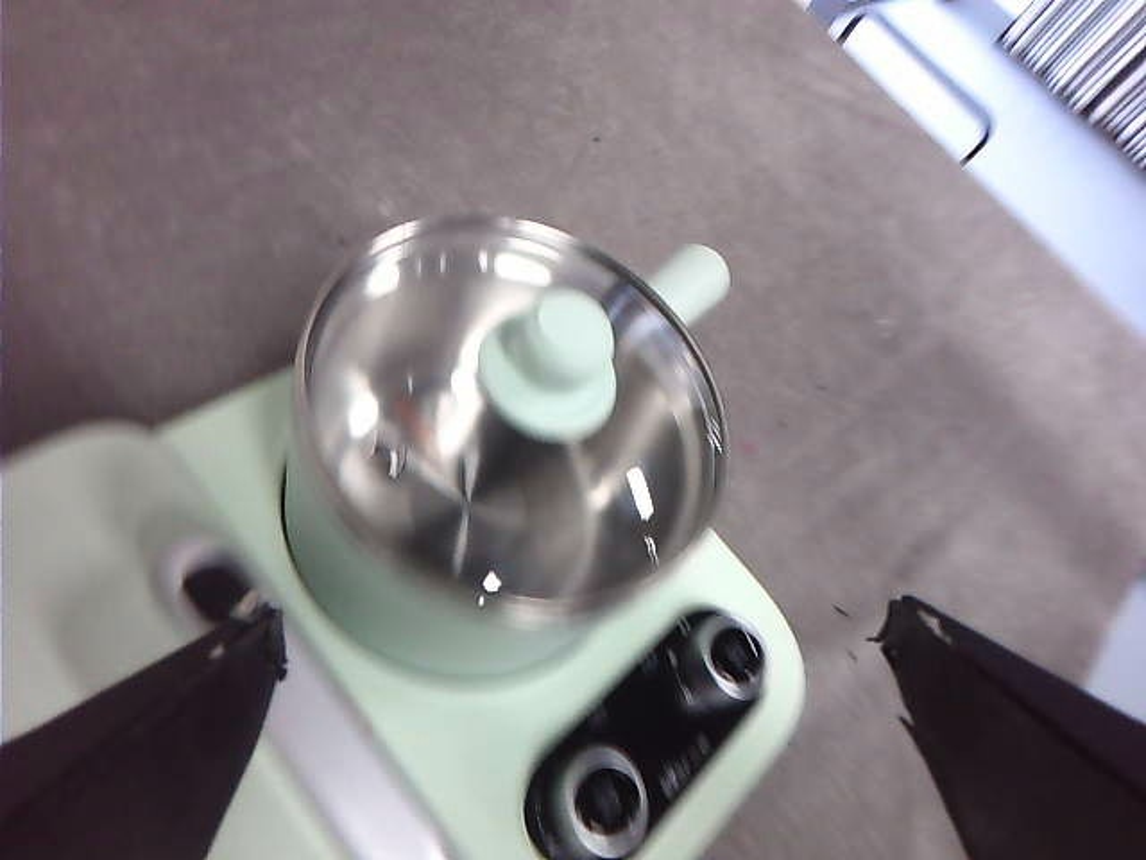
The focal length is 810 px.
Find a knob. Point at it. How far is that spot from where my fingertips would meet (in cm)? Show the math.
Where the fingertips would meet: at (593, 626), depth ≈ 12.3 cm
Knob: at (722, 667), depth ≈ 34.9 cm
Forward = object depth - fingertip depth = 34.9 - 12.3 = 22.6 cm
Right of the fingertips ≈ 5.7 cm
Down from the fingertips ≈ 7.2 cm
Distance = sqrt(forward^2 + right^2 + down^2) = sqrt(22.6^2 + 5.7^2 + 7.2^2) = 24.4 cm
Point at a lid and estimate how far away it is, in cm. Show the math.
Pixel: (507, 404)
Edge pixels: (310, 324), (714, 505)
Span in pixels = sqrt((714 - 310)^2 + (505 - 324)^2) = 443 px
Actual span ≈ 15.6 cm
Depth = focal length * actual span / span in pixels = 810 * 15.6 / 443 = 28.5 cm
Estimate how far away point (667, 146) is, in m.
0.628
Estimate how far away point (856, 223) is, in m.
0.673
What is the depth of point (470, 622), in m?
0.259
